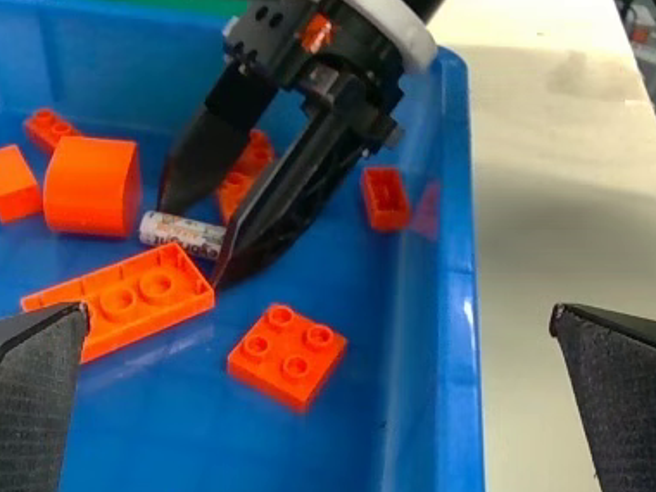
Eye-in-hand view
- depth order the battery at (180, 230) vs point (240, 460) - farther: The battery at (180, 230)
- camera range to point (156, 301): 0.222 m
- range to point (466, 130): 0.242 m
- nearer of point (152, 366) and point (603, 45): Point (152, 366)
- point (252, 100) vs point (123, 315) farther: Point (252, 100)
